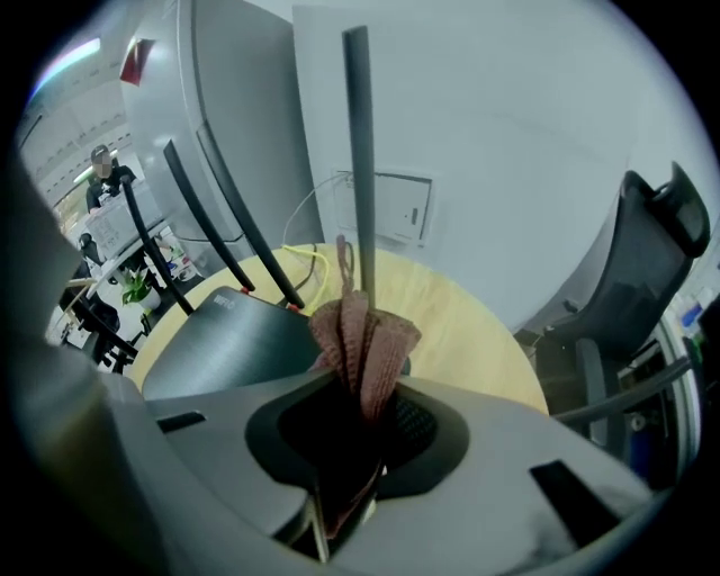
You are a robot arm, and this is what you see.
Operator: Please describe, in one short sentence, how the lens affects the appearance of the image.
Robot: The image has strong fisheye distortion, with dark vignetting around its edges.
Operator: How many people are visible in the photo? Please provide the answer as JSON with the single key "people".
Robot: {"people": 1}
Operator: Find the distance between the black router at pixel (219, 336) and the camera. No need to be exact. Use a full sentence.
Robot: From the look of it, the black router at pixel (219, 336) is 14 cm from the camera.
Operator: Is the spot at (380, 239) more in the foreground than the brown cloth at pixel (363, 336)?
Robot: Nope
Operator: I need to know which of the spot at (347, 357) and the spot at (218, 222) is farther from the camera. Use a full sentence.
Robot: In terms of distance to the camera, between the spot at (347, 357) and the spot at (218, 222) the larger belongs to the spot at (218, 222).
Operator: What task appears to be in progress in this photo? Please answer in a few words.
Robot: Handling a cloth with a gripper
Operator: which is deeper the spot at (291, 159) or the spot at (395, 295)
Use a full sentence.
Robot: Between the spot at (291, 159) and the spot at (395, 295), the object deeper in the scene is the spot at (291, 159).
